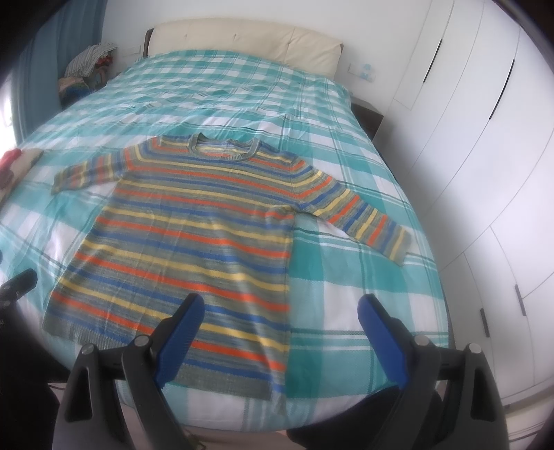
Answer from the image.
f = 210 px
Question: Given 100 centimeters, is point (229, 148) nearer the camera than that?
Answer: yes

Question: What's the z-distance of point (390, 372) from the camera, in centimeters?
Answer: Roughly 6.6 centimeters from the viewpoint.

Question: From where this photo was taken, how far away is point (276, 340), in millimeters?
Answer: Approximately 239 millimeters.

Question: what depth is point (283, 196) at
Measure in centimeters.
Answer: Somewhere near 40.5 centimeters.

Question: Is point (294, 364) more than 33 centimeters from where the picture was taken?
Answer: no

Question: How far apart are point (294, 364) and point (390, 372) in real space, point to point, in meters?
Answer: approx 0.196 meters

